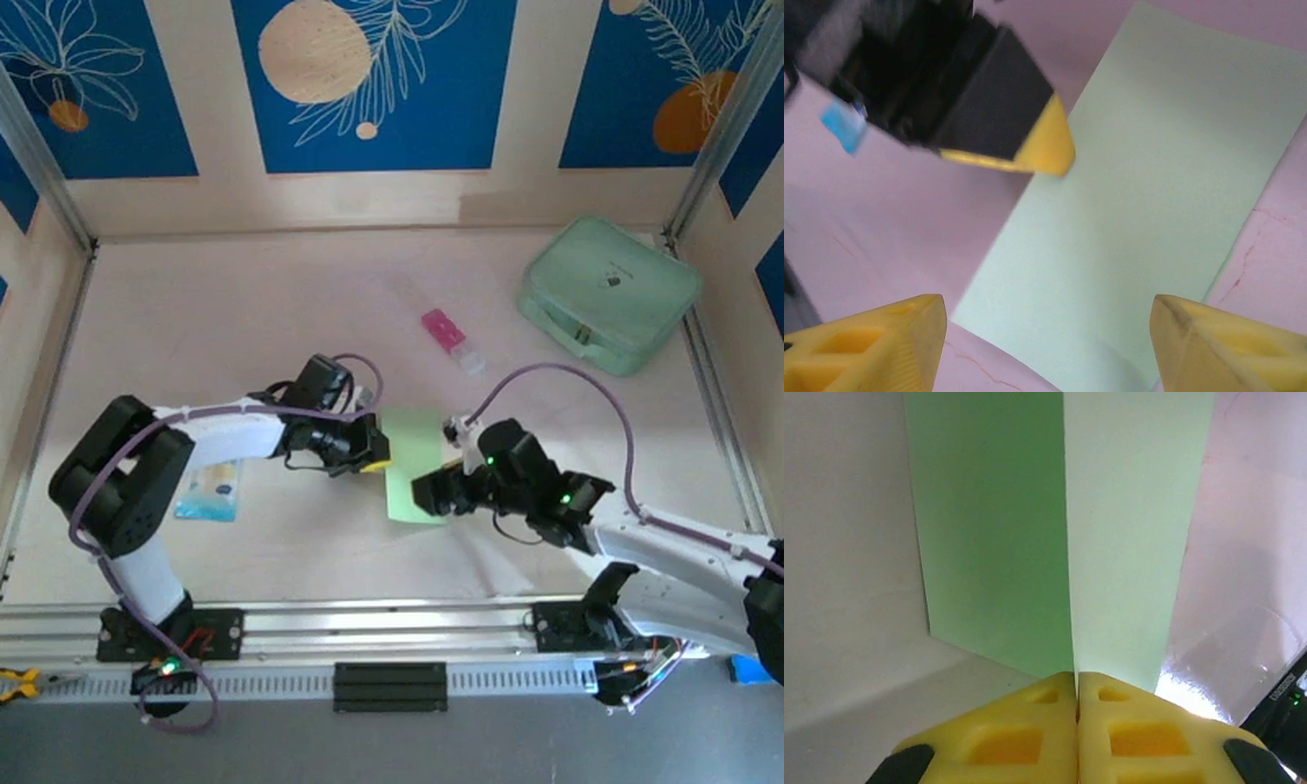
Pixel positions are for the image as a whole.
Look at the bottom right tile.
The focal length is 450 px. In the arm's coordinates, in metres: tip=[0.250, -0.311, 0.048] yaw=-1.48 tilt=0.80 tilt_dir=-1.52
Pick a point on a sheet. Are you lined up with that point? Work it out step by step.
Sheet: at (1145, 470)
Where the gripper would land if it went straight down: (990, 629)
Offset right in the image ≈ 0.057 m
Offset up in the image ≈ 0.027 m
Image right, in the arm's axes = (cos(yaw), sin(yaw)) = (cos(-1.48), sin(-1.48)) = (0.091, -0.996)
Image up, in the arm's axes = (-sin(yaw), cos(yaw)) = (0.996, 0.091)
Move = offset right × image right + offset up × image up = 0.057 × (0.091, -0.996) + 0.027 × (0.996, 0.091) = (0.032, -0.054) m
Goal = tip + move = (0.250, -0.311) + (0.032, -0.054) = (0.282, -0.365) m
Distance to move = √(0.032² + (-0.054)²) = 0.063 m
Lined up (within 0.02 m)? 0.063 ≥ 0.02, so no
